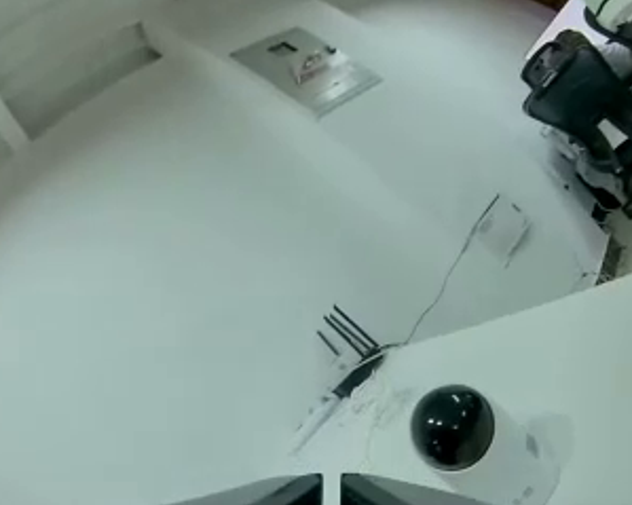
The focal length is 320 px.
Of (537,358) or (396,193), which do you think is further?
(396,193)

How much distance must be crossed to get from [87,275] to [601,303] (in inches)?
59.02

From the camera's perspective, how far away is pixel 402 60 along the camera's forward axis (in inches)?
66.24

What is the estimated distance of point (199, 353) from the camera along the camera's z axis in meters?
1.091

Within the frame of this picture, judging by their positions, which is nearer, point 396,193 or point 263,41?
point 396,193

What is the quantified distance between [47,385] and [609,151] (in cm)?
277.1

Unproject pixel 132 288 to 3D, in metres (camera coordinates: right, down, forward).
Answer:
(-0.710, 0.117, 1.154)

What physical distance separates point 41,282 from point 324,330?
118.1 centimetres

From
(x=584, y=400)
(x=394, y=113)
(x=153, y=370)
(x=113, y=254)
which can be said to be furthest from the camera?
(x=394, y=113)

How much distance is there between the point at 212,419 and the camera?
3.279ft

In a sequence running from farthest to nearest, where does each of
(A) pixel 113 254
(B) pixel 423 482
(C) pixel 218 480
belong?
(A) pixel 113 254 → (C) pixel 218 480 → (B) pixel 423 482

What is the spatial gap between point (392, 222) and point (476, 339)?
88.7 cm

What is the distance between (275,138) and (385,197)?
632mm

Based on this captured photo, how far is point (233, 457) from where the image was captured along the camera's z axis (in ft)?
3.123

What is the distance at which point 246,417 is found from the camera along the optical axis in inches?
40.14

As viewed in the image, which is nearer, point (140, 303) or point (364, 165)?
point (140, 303)

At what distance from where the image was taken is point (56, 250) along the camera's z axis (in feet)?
3.833

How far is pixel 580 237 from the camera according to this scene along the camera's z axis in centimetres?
136.2

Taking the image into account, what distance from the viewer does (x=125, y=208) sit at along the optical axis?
50.87 inches

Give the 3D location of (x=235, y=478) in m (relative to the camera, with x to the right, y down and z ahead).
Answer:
(-0.293, 0.768, 0.920)

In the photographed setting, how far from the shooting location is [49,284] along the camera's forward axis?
110.6 cm

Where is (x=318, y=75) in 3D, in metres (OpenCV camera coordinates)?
(0.004, -0.845, 1.485)

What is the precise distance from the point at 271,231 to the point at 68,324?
0.887m
